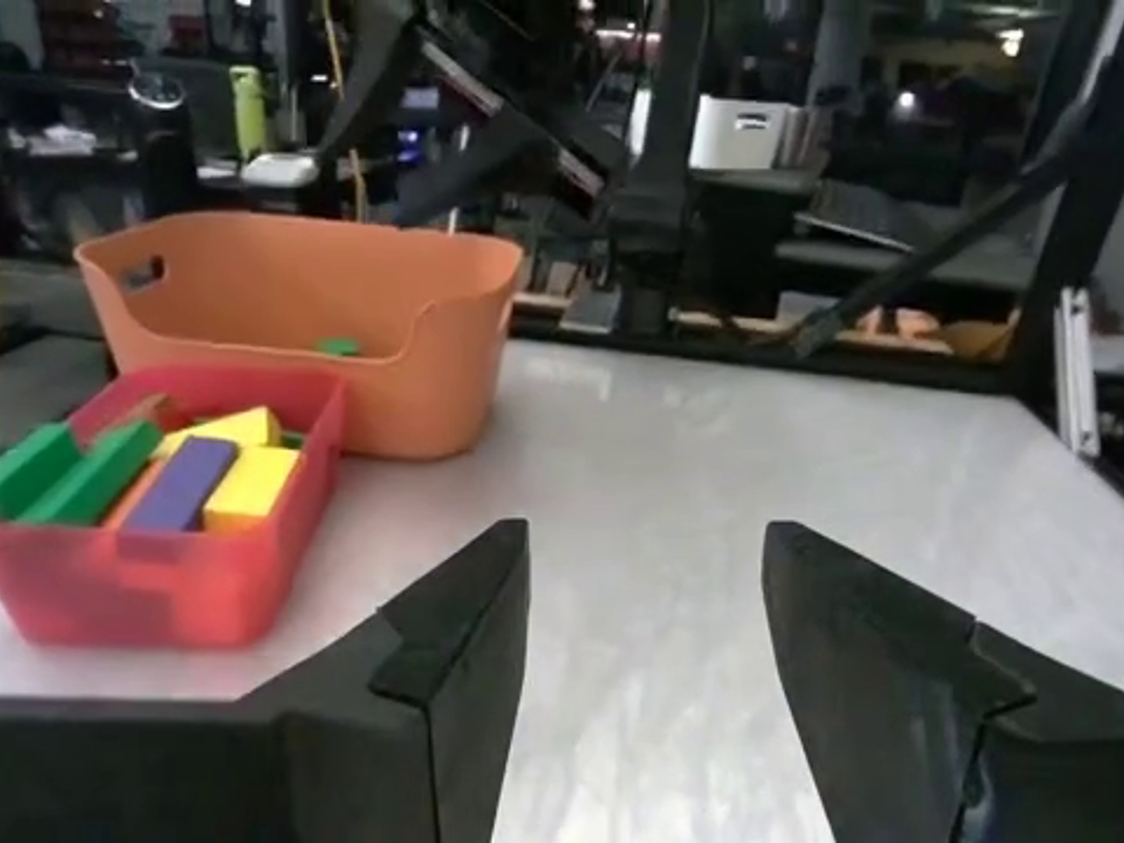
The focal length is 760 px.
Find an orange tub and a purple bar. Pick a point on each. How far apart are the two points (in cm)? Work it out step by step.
Orange tub: pixel (225, 289), depth ≈ 61.3 cm
Purple bar: pixel (167, 511), depth ≈ 31.7 cm
Difference in the image plane ≈ 18.2 cm
Depth difference = 61.3 - 31.7 = 29.6 cm
Total distance = sqrt(difference in the image plane^2 + depth difference^2) = sqrt(18.2^2 + 29.6^2) = 34.7 cm
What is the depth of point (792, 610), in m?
0.09
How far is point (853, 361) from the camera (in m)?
0.72
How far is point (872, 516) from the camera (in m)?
0.50
